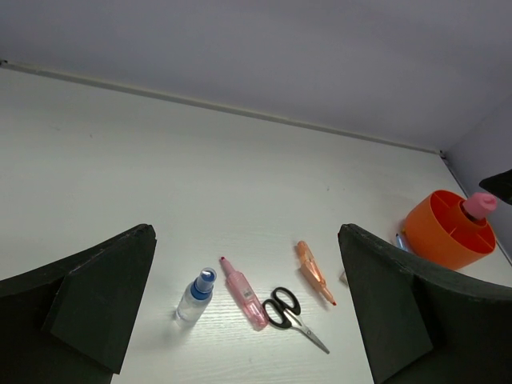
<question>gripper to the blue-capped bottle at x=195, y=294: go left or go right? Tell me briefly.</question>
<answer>Easy: left.</answer>
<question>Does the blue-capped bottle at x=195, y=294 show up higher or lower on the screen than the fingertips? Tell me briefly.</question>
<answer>In the frame, the blue-capped bottle at x=195, y=294 appears lower than the fingertips.</answer>
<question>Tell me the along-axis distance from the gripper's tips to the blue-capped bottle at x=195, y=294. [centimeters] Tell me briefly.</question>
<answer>Approximately 5.1cm.</answer>
